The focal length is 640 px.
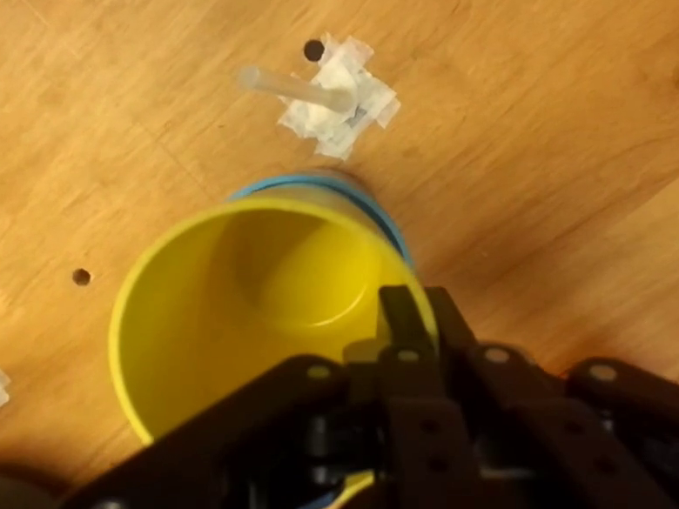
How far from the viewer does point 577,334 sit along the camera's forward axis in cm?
30.6

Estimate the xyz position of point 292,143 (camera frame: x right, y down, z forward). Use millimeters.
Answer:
(-22, -50, 288)

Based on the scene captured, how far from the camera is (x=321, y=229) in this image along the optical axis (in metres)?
0.22

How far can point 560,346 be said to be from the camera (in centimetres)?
30.8

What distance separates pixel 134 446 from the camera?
341 millimetres

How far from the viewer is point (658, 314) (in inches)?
11.82

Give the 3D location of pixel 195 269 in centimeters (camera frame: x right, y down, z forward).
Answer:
(-4.3, 0.4, 18.9)

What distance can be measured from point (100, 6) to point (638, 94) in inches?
9.14

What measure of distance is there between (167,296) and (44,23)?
17.8cm

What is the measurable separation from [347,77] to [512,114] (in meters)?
0.07

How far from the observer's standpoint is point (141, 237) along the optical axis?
0.31 metres

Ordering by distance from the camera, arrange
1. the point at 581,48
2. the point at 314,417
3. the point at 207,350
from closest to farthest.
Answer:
the point at 314,417, the point at 207,350, the point at 581,48

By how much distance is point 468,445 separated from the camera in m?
0.10

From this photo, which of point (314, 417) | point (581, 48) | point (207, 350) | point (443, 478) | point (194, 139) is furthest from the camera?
point (194, 139)

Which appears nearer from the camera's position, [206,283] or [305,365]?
[305,365]

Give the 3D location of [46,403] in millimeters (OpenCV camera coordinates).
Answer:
(-159, 81, 337)

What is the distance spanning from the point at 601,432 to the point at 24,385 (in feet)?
1.05

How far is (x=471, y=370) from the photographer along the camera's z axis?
12.7 centimetres

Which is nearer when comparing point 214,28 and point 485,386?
point 485,386

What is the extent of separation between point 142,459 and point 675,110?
262mm

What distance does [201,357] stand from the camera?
0.19 metres

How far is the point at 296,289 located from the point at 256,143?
95 mm
